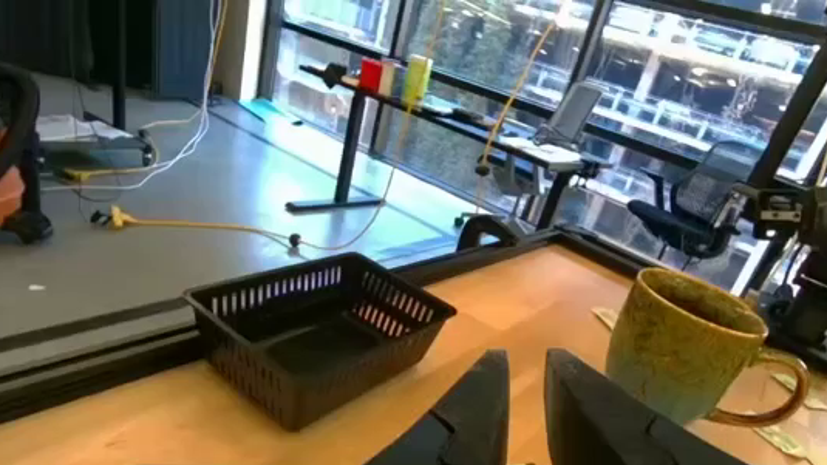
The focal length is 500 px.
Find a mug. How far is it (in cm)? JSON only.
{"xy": [688, 334], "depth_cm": 34.9}
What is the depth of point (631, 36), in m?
3.295
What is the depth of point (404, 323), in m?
0.405
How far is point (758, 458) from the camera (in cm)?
41.8
